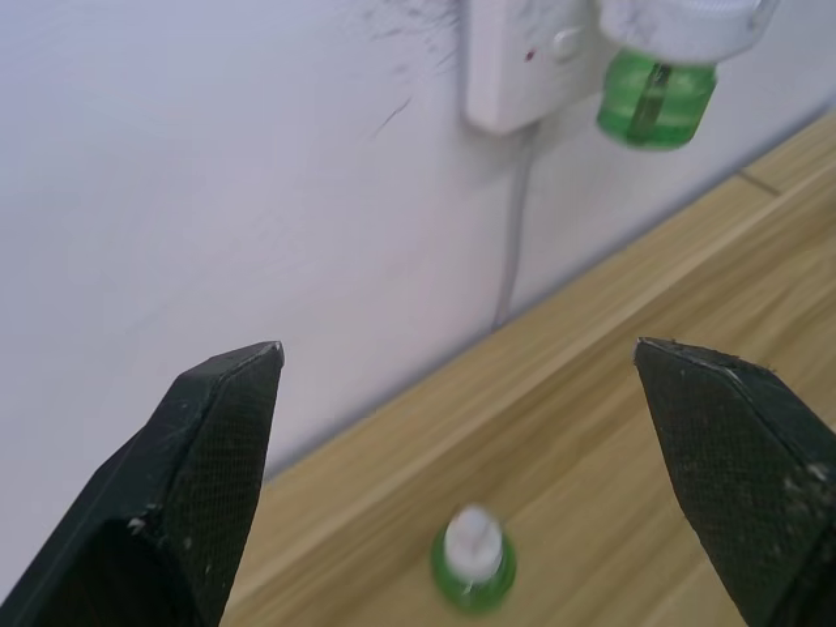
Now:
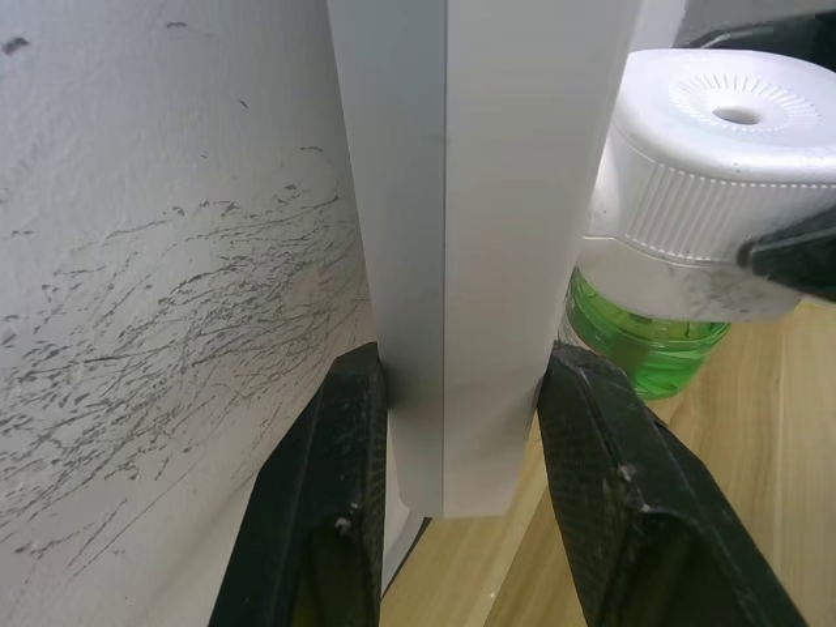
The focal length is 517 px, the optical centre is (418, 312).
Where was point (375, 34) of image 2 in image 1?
out of view
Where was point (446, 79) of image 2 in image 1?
out of view
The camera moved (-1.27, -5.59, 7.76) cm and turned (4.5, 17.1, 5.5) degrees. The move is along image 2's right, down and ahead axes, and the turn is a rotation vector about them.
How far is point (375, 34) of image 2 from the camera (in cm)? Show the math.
In image 1: out of view, so can't triangulate
Estimated depth ≈ 5.4 cm
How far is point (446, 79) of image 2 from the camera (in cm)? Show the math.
In image 1: out of view, so can't triangulate
Estimated depth ≈ 5.5 cm
